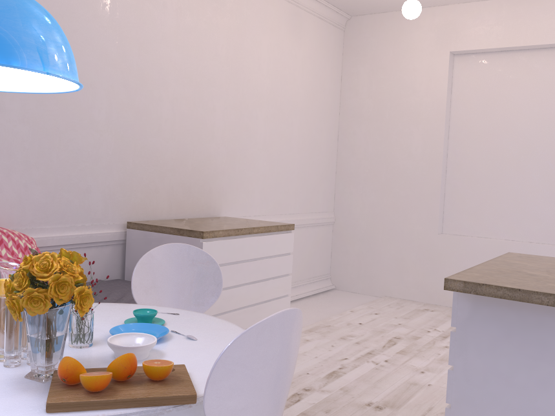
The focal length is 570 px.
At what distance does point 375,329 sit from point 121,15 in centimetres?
299

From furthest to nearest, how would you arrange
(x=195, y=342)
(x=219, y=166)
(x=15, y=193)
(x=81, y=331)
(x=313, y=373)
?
1. (x=219, y=166)
2. (x=313, y=373)
3. (x=15, y=193)
4. (x=195, y=342)
5. (x=81, y=331)

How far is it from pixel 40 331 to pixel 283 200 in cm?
400

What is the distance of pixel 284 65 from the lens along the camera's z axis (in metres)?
5.24

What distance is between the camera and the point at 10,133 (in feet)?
10.0

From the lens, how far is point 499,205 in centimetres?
547

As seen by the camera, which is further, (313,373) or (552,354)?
(313,373)

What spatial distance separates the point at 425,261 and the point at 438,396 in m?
2.59

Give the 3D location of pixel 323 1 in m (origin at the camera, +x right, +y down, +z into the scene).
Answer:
(0.45, -2.02, 5.60)

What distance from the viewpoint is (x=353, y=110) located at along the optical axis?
613 centimetres

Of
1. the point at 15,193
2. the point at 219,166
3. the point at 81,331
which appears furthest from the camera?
the point at 219,166

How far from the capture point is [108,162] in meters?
3.62

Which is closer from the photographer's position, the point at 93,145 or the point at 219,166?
the point at 93,145

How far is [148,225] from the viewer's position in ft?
11.9

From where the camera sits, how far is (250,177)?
492 centimetres

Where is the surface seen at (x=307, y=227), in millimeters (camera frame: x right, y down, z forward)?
(308, 193, 5825)

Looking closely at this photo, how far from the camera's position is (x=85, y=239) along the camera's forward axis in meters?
3.49

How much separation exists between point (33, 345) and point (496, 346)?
1.65 m

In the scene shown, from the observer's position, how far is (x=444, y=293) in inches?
222

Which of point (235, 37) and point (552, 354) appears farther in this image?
point (235, 37)

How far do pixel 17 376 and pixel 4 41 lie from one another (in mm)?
858

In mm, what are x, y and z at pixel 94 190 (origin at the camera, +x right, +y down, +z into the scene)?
(-1140, -111, 3543)

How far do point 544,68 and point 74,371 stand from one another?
511 centimetres
